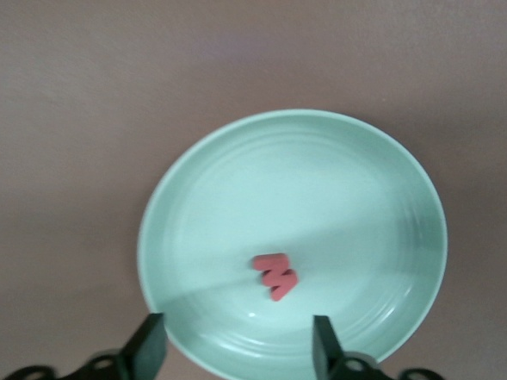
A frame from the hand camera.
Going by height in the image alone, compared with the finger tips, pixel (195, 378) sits lower.
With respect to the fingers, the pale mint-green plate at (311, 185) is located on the right.
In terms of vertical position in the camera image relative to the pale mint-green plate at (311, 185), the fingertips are further down.
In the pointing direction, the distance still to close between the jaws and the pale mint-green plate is 6.3 centimetres.
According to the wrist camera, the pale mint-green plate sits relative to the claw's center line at 6.8 centimetres up.
